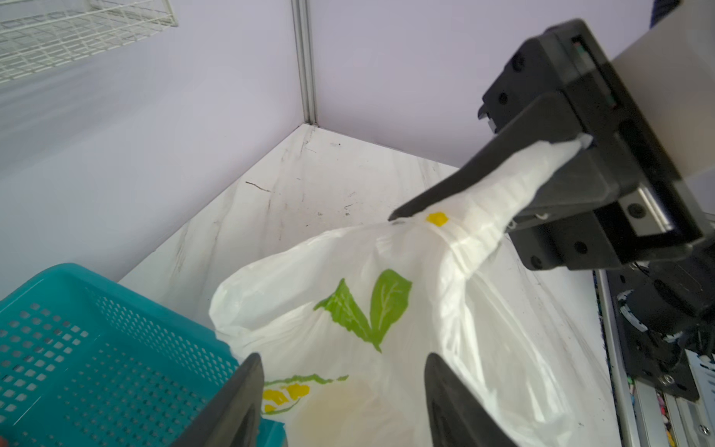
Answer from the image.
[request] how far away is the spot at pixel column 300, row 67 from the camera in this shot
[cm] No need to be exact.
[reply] Maybe 69 cm.
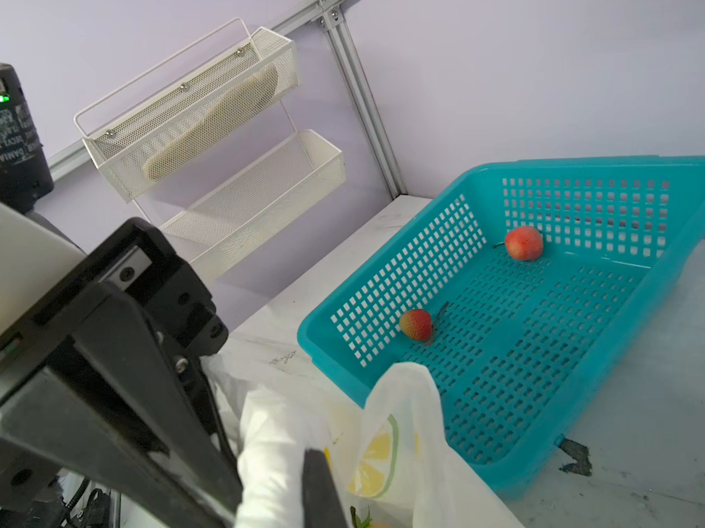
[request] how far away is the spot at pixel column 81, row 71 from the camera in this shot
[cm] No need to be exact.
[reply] Maybe 51 cm.
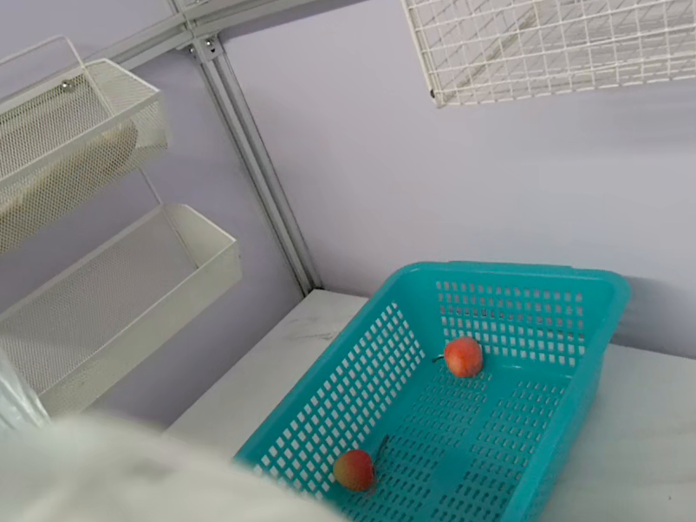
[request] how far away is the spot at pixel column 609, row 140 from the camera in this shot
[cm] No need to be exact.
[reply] Maybe 52 cm.
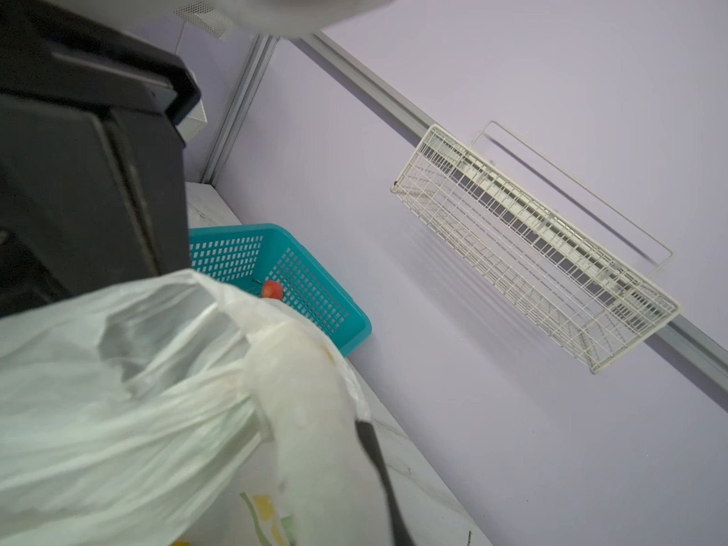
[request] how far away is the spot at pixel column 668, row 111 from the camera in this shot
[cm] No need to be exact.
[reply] Maybe 36 cm.
